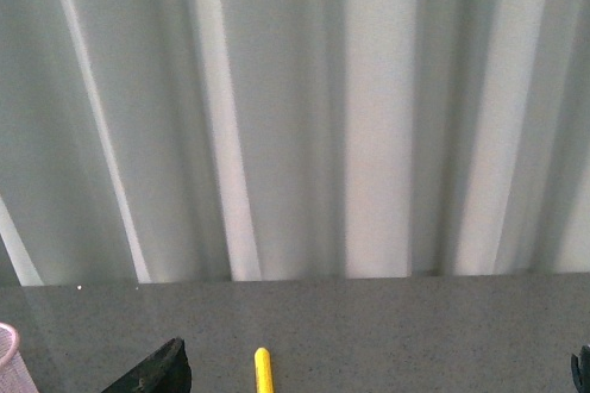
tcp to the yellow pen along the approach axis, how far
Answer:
Depth-wise, along the approach, the yellow pen lies in front of the fingers by 25.5 centimeters.
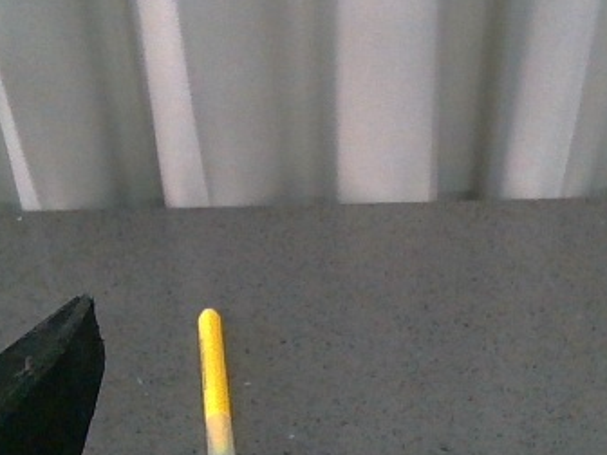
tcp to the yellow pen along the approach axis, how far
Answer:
Depth-wise, along the approach, the yellow pen lies in front of the fingers by 23.8 centimeters.
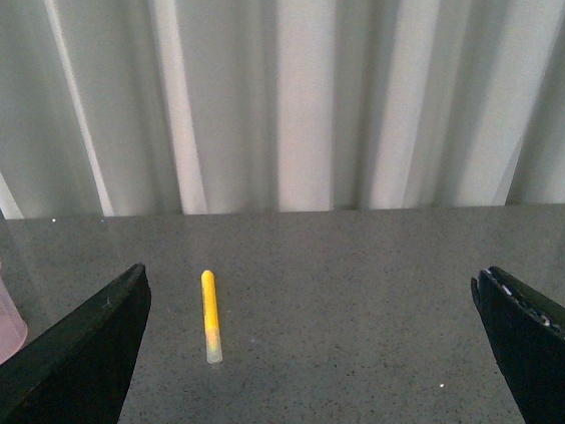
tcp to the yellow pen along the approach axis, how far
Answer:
Depth-wise, along the approach, the yellow pen lies in front of the fingers by 24.6 centimeters.
